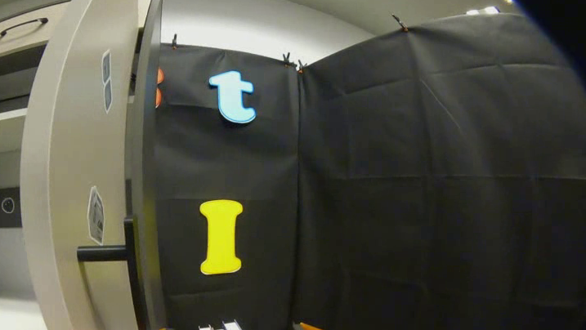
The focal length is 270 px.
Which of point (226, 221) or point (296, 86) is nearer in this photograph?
point (226, 221)

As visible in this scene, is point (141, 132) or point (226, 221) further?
point (226, 221)

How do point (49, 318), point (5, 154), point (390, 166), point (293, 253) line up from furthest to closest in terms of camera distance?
1. point (293, 253)
2. point (390, 166)
3. point (5, 154)
4. point (49, 318)

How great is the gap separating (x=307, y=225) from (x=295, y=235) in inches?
3.43

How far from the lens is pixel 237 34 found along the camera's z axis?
1.336 metres

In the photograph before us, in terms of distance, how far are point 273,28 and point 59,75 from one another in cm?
179.2

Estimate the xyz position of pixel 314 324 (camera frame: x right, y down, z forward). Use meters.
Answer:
(0.136, 0.760, 0.939)

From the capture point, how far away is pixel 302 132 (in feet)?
4.012

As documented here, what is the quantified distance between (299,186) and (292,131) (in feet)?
0.965

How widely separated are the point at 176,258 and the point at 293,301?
58.2 cm

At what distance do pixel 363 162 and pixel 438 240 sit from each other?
1.346ft

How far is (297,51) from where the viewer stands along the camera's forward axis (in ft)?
5.106

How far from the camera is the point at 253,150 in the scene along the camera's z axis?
109.7 cm

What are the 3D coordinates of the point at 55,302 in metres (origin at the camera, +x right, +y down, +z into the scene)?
(-0.096, 0.062, 0.060)

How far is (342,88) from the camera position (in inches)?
42.97

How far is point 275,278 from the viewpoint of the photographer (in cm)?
103.5

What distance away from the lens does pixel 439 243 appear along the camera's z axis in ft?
2.221

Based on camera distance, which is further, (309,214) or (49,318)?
(309,214)

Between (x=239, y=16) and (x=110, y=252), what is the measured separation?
175.2 cm

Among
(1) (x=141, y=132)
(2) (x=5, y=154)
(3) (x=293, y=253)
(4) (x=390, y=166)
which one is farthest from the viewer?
(3) (x=293, y=253)

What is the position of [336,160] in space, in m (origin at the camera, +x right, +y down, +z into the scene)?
(0.175, -0.024, 1.048)

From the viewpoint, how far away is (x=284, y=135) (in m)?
1.195

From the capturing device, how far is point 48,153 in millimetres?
72
